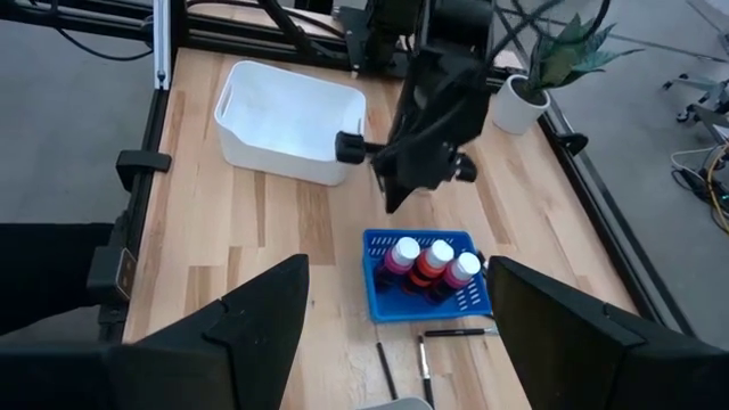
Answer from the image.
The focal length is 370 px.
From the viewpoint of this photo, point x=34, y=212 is 1.25 metres away.
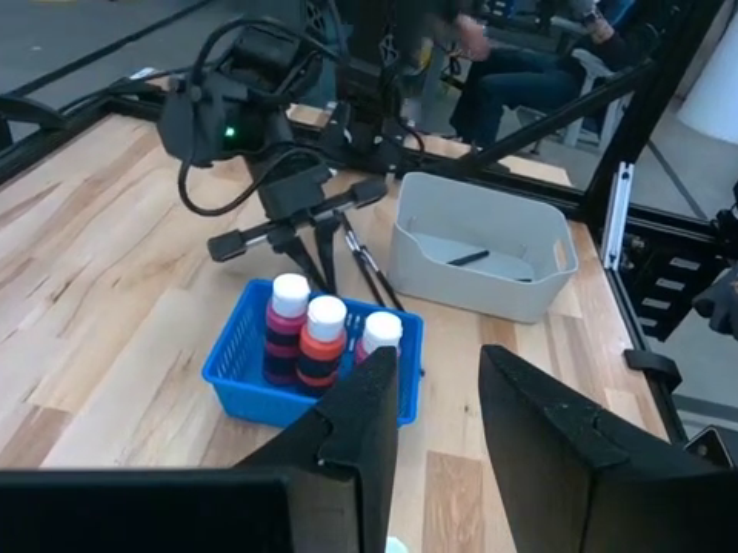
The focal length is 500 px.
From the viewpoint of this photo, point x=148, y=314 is 0.46 metres away.
